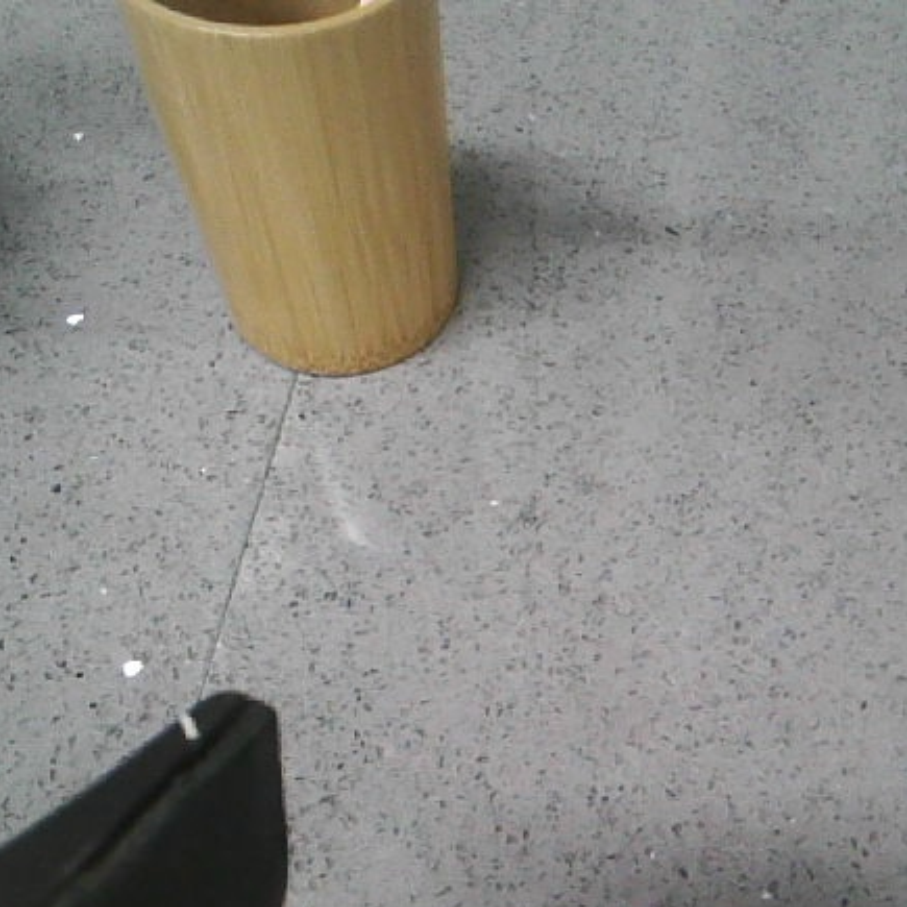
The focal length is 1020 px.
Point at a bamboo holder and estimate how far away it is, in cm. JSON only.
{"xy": [301, 113], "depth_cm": 25.6}
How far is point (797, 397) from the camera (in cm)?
35.0
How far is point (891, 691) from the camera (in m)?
0.296
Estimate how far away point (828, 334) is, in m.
0.364
